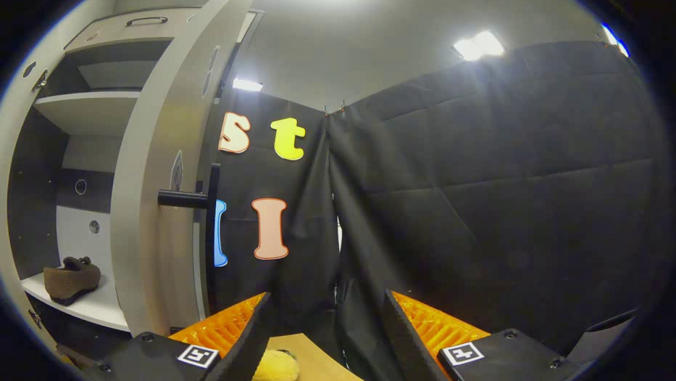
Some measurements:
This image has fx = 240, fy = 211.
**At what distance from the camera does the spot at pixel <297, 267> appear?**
997mm

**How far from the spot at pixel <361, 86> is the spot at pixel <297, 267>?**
1180mm

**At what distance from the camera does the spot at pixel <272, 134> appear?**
1061mm

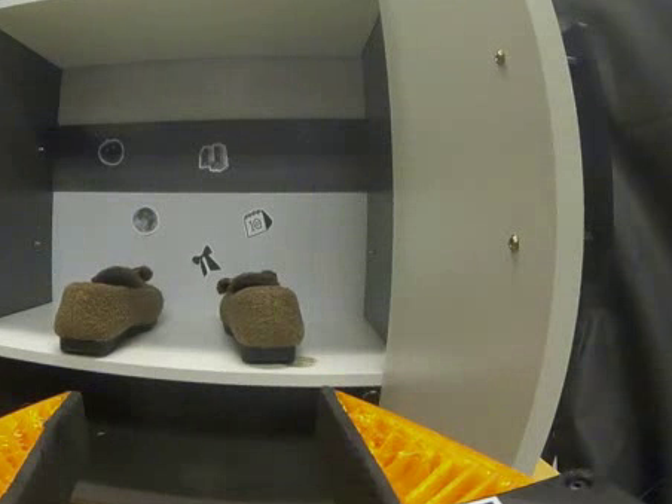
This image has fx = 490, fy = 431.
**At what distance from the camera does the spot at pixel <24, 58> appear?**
495mm

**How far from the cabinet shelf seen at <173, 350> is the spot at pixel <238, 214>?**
279mm

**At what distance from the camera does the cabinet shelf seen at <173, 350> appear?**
472mm

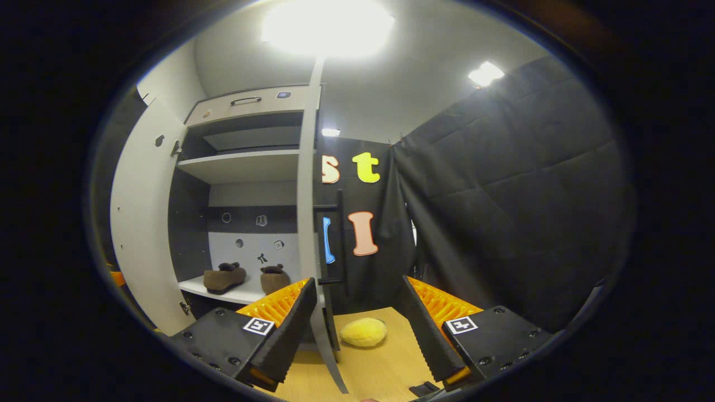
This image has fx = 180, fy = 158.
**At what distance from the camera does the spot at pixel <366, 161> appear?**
1215mm

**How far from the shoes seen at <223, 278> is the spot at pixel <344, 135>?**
1201mm

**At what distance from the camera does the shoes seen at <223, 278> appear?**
363mm

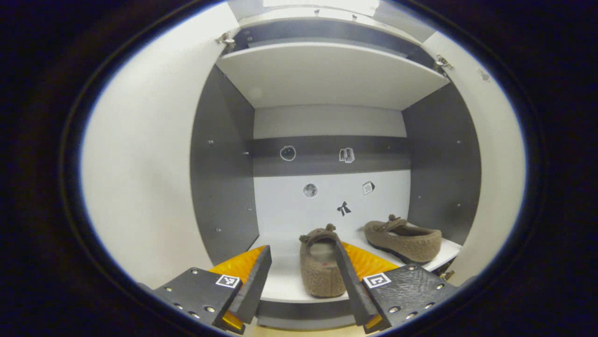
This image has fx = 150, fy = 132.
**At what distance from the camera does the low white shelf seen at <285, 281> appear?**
196mm

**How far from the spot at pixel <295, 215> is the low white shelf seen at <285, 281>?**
211mm

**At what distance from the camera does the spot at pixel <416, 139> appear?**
348mm

